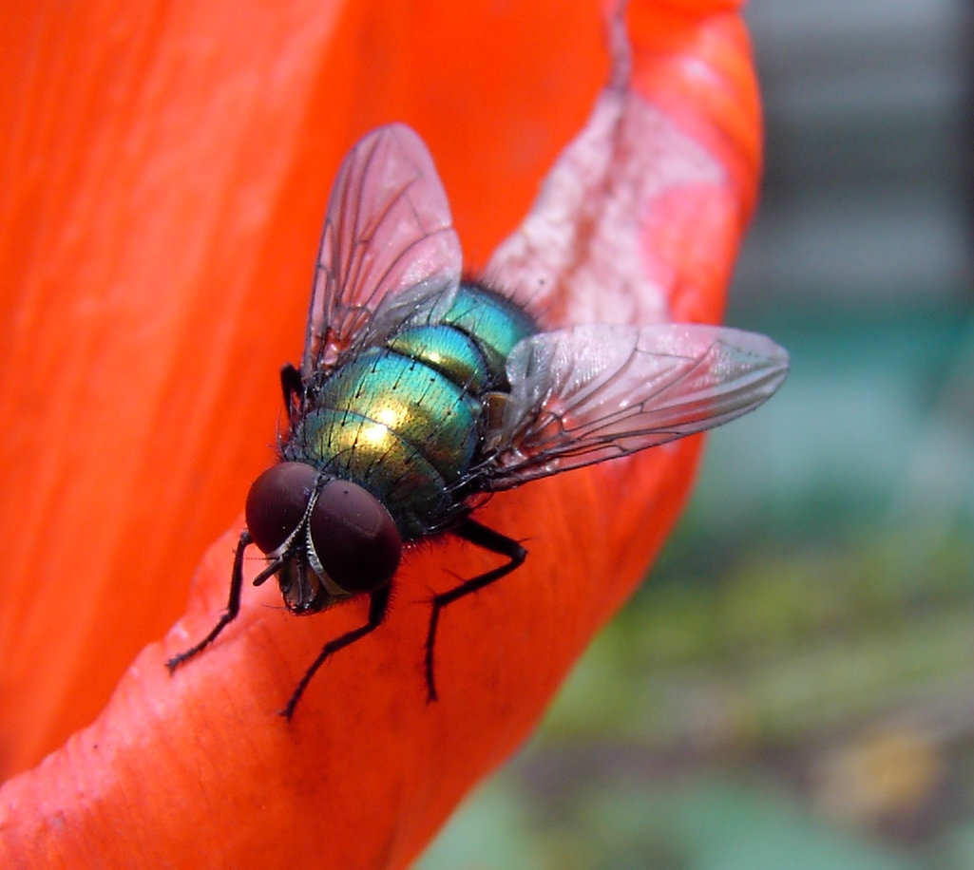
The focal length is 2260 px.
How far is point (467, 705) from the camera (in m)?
0.038
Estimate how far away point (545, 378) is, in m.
0.043
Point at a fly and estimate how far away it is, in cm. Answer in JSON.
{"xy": [450, 402], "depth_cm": 4.1}
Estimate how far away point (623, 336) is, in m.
0.042
